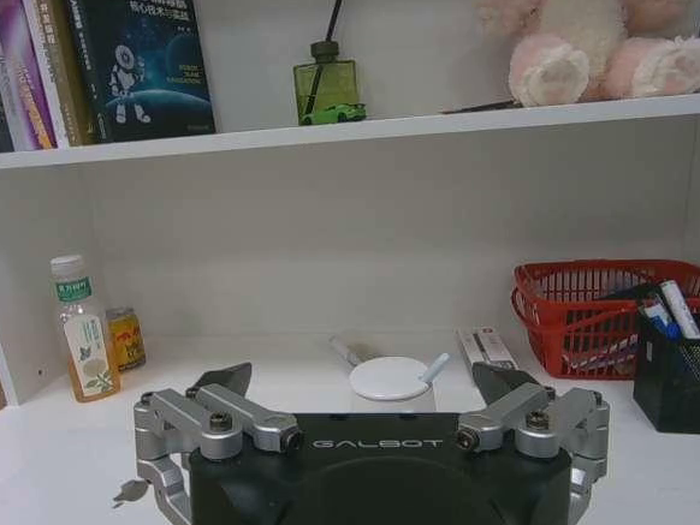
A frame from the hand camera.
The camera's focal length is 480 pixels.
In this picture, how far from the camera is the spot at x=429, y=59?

Approx. 0.670 meters

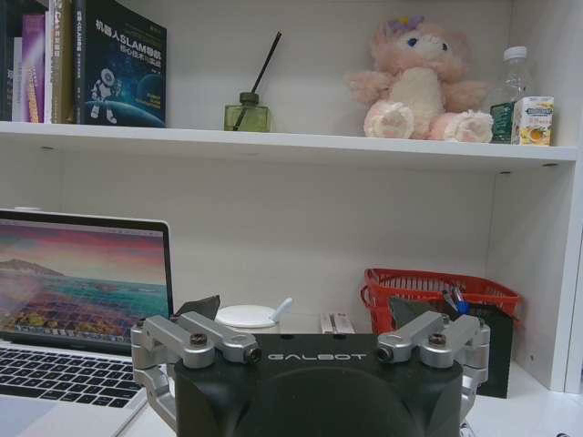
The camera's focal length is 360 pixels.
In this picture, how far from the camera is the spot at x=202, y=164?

Approx. 0.770 meters

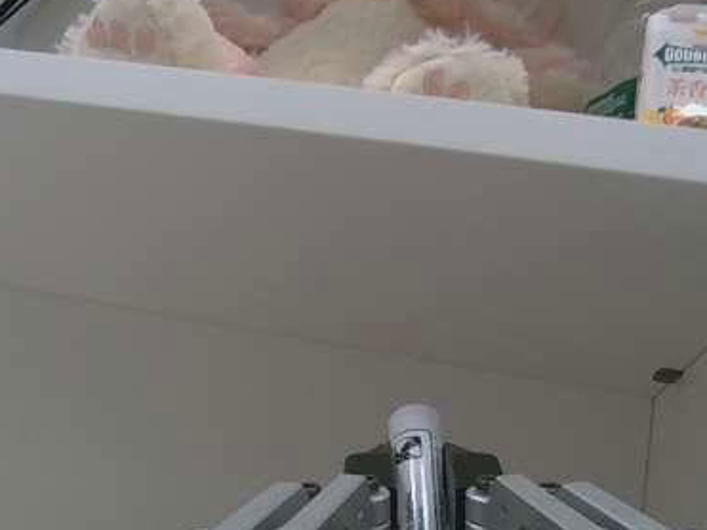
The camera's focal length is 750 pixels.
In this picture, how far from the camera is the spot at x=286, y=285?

Approx. 0.354 meters

